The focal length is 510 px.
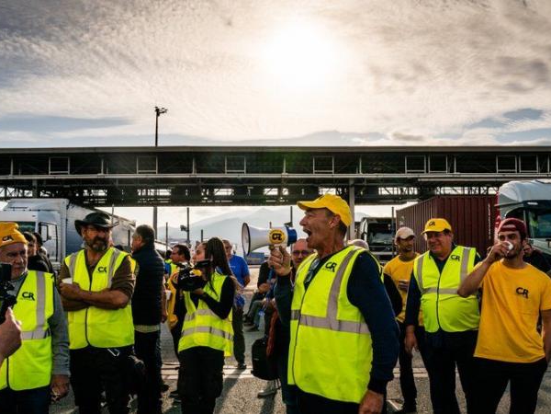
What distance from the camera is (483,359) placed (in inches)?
159

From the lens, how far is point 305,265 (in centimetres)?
347

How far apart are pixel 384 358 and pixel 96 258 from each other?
110 inches

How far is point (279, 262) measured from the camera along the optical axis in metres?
3.46

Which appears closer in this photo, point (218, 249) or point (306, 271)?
point (306, 271)

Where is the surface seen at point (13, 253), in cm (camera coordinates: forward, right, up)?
(367, -190, -34)

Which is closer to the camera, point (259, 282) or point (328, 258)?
point (328, 258)

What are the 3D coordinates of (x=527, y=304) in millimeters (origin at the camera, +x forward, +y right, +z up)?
(4018, 1962, -762)

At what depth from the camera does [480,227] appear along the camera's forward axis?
1693cm

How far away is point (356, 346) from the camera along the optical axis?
2.91 metres

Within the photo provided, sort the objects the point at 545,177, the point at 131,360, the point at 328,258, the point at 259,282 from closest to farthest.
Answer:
the point at 328,258, the point at 131,360, the point at 259,282, the point at 545,177

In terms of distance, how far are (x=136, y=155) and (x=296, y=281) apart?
96.4 ft

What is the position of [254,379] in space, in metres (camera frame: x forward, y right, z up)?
(7.05, -0.29, -2.38)

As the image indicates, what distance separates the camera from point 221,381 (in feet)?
15.0

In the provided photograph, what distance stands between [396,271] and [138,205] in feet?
120

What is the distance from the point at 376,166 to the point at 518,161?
8.83m

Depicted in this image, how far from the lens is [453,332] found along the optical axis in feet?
14.9

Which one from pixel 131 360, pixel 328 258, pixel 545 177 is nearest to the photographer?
pixel 328 258

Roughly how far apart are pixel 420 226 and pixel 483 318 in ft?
50.1

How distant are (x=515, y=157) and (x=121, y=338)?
33074mm

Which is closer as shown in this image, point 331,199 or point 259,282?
point 331,199

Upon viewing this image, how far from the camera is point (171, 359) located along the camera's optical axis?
8.27 meters

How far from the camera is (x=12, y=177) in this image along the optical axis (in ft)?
96.5
